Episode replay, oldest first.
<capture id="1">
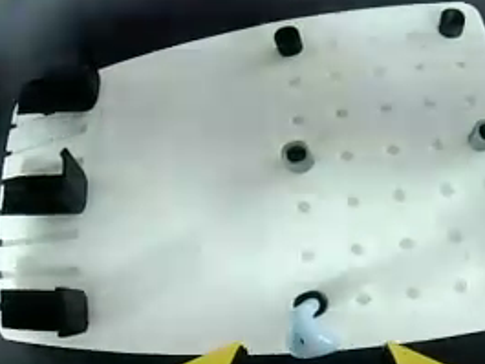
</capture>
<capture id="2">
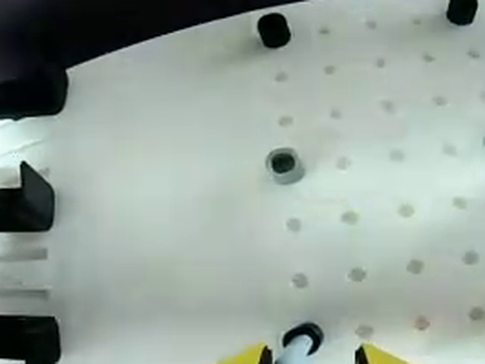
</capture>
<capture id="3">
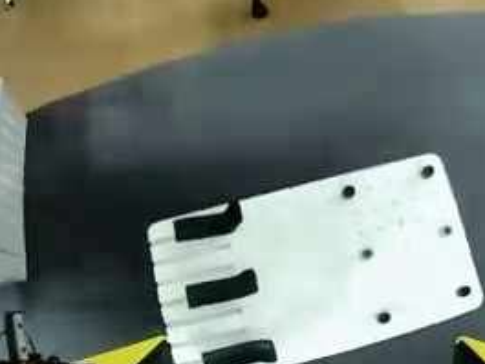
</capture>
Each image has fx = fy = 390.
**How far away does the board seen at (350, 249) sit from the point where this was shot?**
Roughly 33.7 centimeters

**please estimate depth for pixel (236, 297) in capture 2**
Roughly 13.6 centimeters

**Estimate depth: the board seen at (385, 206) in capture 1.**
Roughly 14.9 centimeters

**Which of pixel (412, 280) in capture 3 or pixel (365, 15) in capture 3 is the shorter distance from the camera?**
Pixel (412, 280) in capture 3

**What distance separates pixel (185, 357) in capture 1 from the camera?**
Roughly 16.0 centimeters

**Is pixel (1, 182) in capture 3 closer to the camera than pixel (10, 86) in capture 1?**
Nope

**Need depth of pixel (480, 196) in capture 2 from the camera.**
Roughly 11.7 centimeters

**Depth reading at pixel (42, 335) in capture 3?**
Roughly 37.8 centimeters

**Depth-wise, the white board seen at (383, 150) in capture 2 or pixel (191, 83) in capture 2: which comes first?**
The white board seen at (383, 150) in capture 2

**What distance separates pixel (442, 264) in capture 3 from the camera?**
Roughly 31.5 centimeters

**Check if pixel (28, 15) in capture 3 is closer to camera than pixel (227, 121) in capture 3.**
Nope

